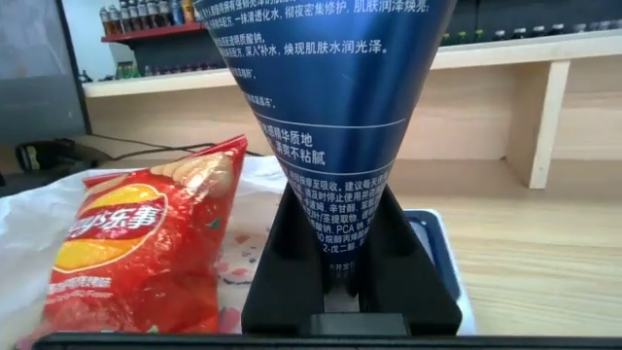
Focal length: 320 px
> How distant is the point at (444, 133) from the point at (278, 318) in centimetres?
49.6
> Now find how far the point at (30, 220) is from the tube at (330, 107). (Unit: centimetres)
31.5
> Tell me the distance from the viewpoint to the tube at (330, 107). (Unit: centimetres)
5.9
> Would the chip bag at (145, 243) be more than 10 centimeters from the camera in this shot? (Y/N)
Y
> From the camera's point of view, how much farther is the point at (459, 289) than the point at (278, 318) in centimetres?
12.5
> How far are the chip bag at (145, 243) and the point at (314, 139) from each other in centimetres?
18.9
> What's the distance to the point at (30, 220) from the camera position in centimetres?
26.4
